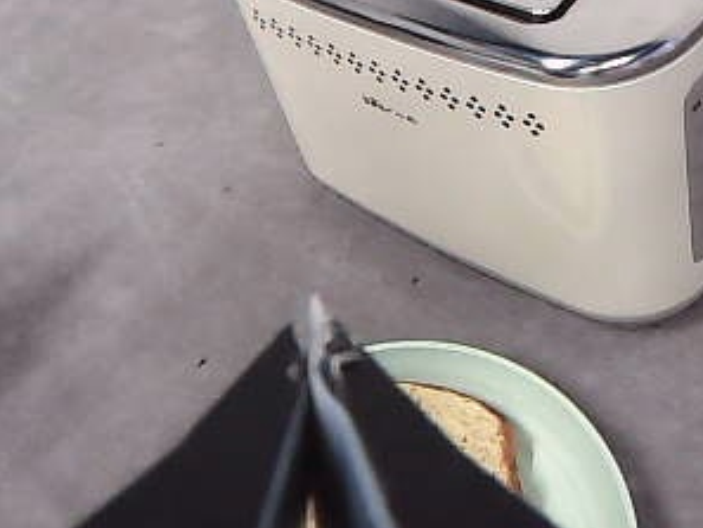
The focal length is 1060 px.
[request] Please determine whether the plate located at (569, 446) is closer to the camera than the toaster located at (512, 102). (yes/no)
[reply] no
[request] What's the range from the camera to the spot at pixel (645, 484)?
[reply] about 48.1 centimeters
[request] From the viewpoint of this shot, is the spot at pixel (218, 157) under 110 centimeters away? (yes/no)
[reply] yes
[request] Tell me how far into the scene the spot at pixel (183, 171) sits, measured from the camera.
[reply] about 67.5 centimeters
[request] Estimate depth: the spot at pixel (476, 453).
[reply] about 49.1 centimeters
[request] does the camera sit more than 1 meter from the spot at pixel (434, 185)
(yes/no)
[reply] no
